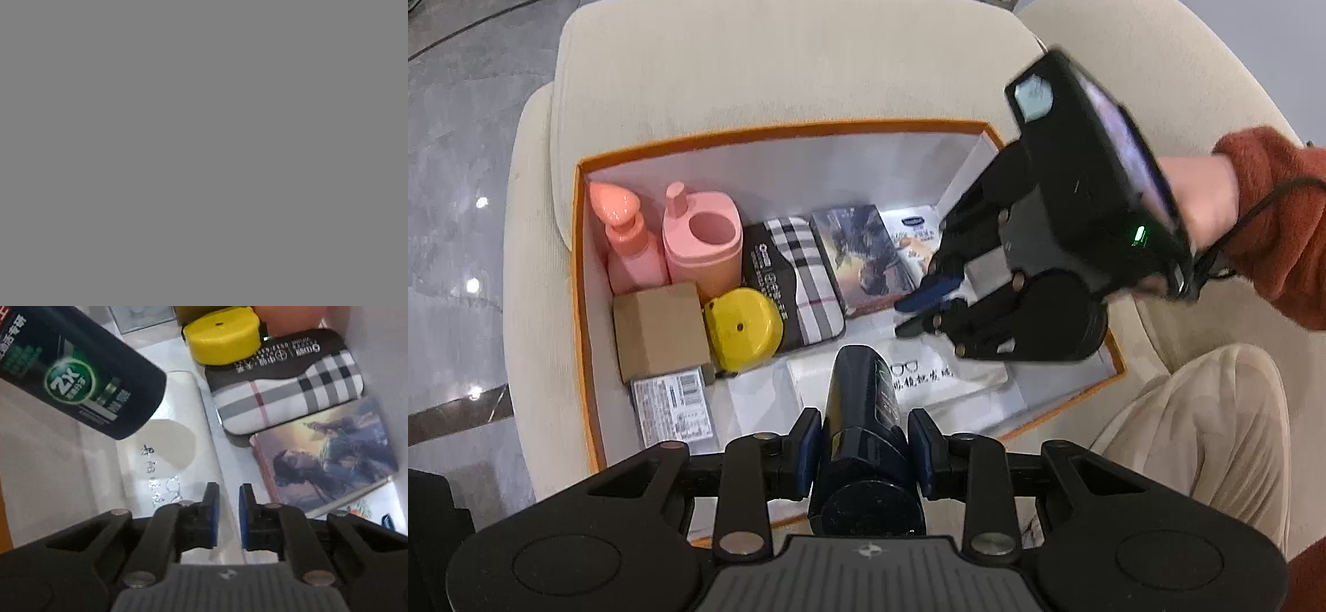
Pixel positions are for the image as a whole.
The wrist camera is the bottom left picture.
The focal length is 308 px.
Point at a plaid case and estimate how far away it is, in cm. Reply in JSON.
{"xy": [288, 383], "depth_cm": 18.9}
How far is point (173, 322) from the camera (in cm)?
21.8
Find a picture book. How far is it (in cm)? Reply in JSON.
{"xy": [325, 453], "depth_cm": 17.7}
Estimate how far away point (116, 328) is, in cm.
21.5
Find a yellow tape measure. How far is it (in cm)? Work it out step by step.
Position in the image: (223, 338)
Edges: (188, 348), (259, 326)
Size in pixels = √((259 − 188)² + (348 − 326)²) = 74 px
Physical size ≈ 4.7 cm
Distance = focal length × physical size ÷ size in pixels = 308 × 4.7 ÷ 74 = 19.6 cm
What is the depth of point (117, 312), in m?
0.196
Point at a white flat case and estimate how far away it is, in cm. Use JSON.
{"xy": [169, 436], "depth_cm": 17.1}
